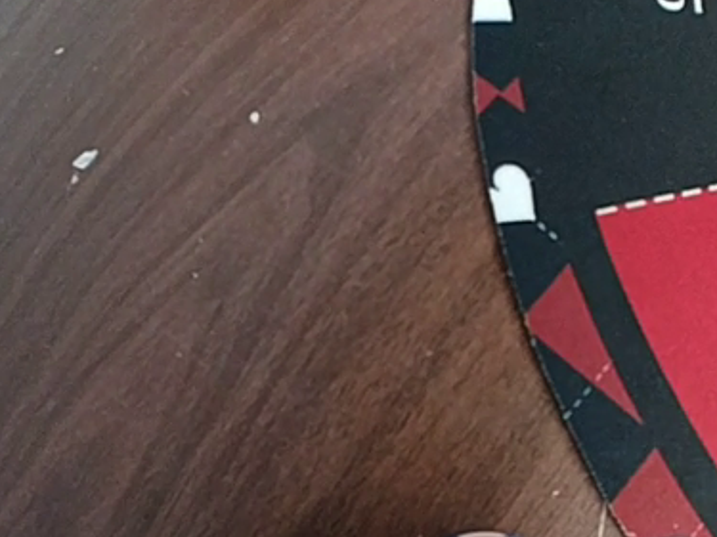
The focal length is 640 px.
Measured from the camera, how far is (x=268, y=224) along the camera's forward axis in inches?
6.46

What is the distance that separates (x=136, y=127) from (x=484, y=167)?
0.334 ft

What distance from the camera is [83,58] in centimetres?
19.4

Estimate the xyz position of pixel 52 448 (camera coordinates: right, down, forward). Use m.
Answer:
(-0.086, 0.047, 0.161)

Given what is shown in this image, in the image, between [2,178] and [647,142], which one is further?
[2,178]

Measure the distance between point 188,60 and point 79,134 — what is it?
4.0 cm

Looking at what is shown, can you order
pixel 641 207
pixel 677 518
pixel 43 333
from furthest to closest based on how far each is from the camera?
pixel 43 333 → pixel 641 207 → pixel 677 518

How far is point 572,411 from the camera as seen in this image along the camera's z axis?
0.444ft

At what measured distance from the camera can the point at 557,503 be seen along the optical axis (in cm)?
13.3

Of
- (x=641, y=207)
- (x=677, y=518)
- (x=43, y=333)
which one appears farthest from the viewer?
(x=43, y=333)

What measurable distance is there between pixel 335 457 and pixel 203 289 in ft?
0.179

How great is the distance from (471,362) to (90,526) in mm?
109

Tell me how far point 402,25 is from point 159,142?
0.076m

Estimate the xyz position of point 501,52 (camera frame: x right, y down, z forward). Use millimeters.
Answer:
(37, -58, 162)

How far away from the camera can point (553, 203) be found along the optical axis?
0.149 meters

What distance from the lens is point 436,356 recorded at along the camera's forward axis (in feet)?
0.483

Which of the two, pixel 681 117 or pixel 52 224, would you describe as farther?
pixel 52 224

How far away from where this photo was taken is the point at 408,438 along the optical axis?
14.3 cm

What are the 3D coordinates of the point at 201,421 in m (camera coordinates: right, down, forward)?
(-0.040, 0.037, 0.154)

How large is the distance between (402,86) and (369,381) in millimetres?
77

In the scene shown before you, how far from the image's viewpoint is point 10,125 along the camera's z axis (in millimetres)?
194

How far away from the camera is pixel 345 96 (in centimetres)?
17.0
